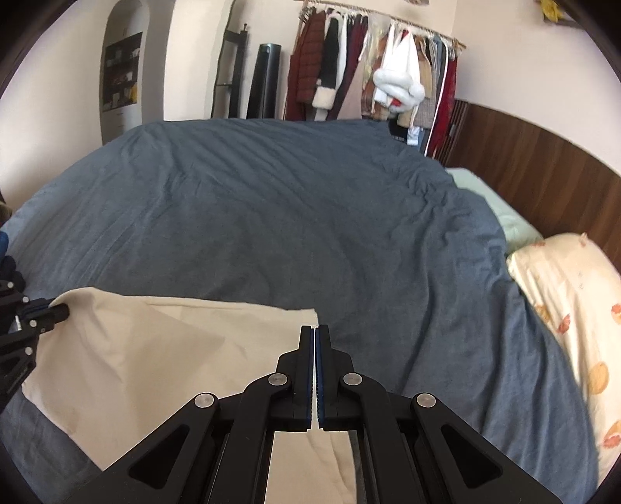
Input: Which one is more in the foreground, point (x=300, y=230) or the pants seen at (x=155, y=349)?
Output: Should be the pants seen at (x=155, y=349).
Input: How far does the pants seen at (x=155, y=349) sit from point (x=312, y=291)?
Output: That's roughly 21cm.
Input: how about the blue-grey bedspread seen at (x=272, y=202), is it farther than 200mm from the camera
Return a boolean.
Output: True
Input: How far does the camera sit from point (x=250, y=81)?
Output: 126cm.
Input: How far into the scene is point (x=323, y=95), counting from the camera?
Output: It's 98cm away.
